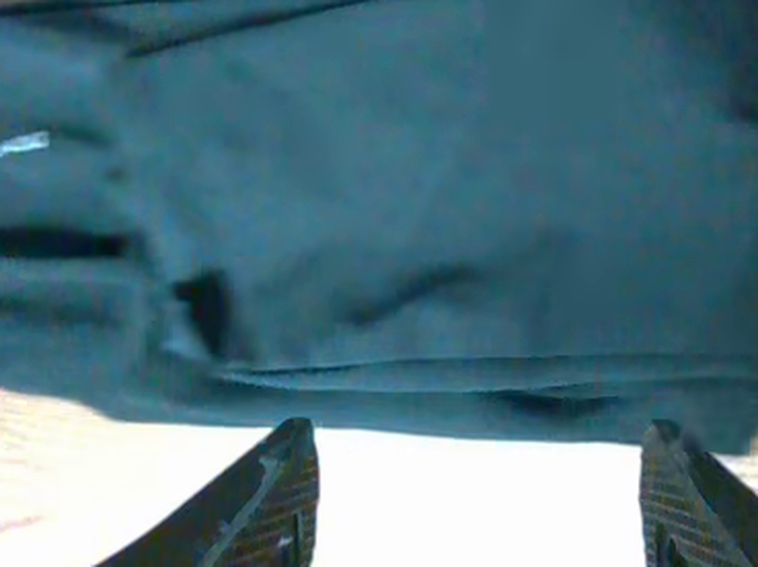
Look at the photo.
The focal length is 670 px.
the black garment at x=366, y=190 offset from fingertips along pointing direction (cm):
16
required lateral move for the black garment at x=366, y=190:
left
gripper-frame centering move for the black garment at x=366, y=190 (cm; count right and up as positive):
(-4, -2)
